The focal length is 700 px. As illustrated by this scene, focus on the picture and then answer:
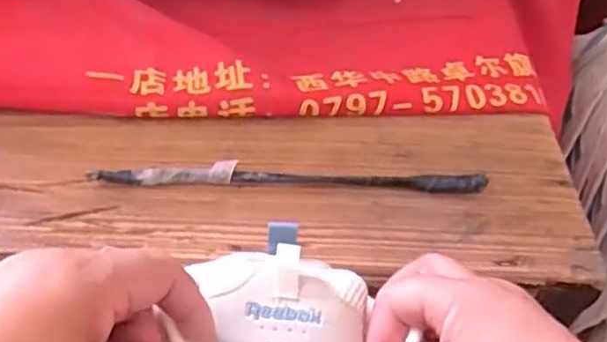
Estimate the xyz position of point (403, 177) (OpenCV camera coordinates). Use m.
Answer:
(0.060, 0.004, 0.420)

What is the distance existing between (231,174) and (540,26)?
322 mm

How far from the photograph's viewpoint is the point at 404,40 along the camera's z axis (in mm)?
504

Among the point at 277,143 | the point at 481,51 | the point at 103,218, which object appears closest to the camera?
the point at 103,218

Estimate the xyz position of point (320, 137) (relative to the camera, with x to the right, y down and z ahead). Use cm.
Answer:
(1.0, -2.1, 43.9)

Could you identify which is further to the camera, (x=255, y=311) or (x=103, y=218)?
(x=103, y=218)

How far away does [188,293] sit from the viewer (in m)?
0.293

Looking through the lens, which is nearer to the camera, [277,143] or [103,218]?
[103,218]

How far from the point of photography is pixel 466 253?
40.0 cm

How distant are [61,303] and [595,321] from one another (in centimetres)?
51.0

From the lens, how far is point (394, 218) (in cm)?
40.8

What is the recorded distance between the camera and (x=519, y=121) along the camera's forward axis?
462 mm

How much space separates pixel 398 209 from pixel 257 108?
10.8cm

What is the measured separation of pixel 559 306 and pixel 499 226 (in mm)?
62

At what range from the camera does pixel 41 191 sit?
401 mm

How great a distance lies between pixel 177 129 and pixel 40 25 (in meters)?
0.121

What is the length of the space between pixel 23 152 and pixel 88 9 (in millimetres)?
116

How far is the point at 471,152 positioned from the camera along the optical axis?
1.459ft

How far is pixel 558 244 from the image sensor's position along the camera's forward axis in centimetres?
40.9

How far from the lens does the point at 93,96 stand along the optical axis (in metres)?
0.431

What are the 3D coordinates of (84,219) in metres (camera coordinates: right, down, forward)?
(-0.124, 0.027, 0.393)

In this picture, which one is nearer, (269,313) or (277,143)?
(269,313)

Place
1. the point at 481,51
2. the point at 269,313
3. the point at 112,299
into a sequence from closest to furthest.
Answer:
1. the point at 112,299
2. the point at 269,313
3. the point at 481,51
